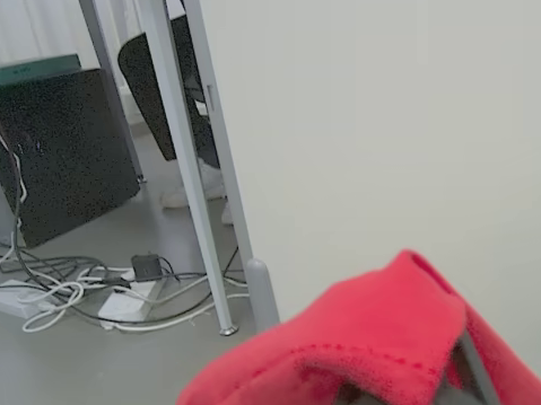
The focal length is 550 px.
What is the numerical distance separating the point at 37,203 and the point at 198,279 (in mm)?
655

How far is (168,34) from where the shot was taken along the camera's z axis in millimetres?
1123

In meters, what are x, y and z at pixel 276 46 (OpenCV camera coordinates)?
(0.012, -0.194, 0.749)

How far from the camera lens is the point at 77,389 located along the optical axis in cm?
118.8

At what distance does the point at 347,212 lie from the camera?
774 millimetres

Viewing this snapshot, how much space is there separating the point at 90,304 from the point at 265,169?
2.683ft

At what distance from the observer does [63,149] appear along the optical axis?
2.024 meters

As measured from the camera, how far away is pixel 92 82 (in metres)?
2.137

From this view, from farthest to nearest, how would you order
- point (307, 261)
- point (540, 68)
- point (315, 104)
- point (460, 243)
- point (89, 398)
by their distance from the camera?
point (89, 398), point (307, 261), point (315, 104), point (460, 243), point (540, 68)

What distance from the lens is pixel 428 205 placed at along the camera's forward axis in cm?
69.3

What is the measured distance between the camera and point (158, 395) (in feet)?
3.631

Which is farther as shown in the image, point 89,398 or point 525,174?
point 89,398

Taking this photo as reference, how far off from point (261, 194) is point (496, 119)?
37.3 centimetres

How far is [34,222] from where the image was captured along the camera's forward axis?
1.913 m

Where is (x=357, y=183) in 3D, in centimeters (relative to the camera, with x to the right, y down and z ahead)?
(11.5, -2.7, 74.7)

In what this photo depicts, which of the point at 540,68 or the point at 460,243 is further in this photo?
the point at 460,243

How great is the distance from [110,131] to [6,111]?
411mm

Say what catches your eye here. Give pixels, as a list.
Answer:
- garment (373,343)
